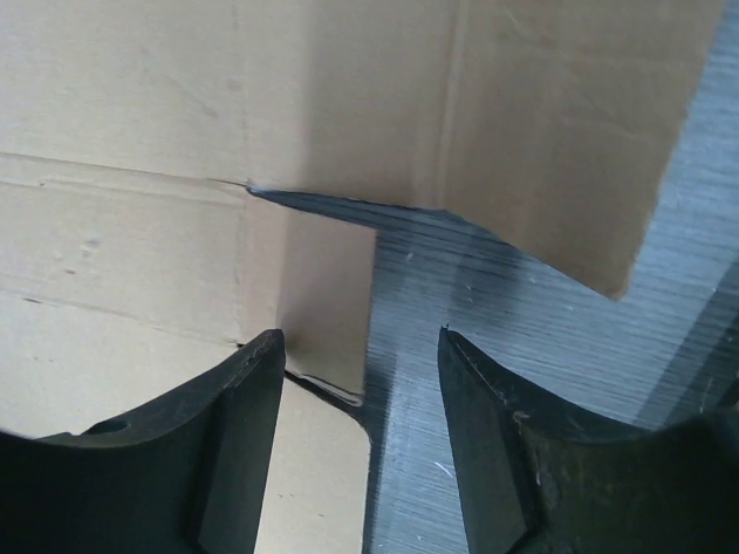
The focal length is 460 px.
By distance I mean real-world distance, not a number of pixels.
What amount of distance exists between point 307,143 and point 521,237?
0.07 m

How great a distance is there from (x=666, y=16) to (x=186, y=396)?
133 millimetres

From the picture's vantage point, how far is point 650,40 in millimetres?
106

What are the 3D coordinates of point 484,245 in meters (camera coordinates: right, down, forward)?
(0.035, -0.010, 0.142)

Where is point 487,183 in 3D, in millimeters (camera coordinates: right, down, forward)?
(34, -27, 132)

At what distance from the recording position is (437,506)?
20.4 cm

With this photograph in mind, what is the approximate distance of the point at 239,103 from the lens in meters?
0.14

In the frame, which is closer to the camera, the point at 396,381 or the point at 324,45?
the point at 324,45

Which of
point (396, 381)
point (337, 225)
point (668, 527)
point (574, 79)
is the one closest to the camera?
point (668, 527)

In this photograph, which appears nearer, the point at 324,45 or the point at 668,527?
the point at 668,527

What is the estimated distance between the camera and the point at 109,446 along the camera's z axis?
0.171 ft

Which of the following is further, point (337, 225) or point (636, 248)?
point (337, 225)

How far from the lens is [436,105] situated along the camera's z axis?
0.415 feet

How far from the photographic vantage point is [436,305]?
156 mm

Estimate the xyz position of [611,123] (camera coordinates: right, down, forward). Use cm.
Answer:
(6.0, -3.8, 11.5)

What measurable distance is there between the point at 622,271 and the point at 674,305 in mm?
22

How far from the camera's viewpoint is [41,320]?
0.21 metres

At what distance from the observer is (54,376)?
226 millimetres

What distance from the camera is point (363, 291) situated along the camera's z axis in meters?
0.16

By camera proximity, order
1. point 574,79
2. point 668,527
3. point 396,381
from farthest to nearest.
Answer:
point 396,381, point 574,79, point 668,527

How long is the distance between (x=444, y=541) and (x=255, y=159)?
190 mm

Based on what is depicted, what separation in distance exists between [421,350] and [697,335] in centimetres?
8.5

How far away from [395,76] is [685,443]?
0.11m
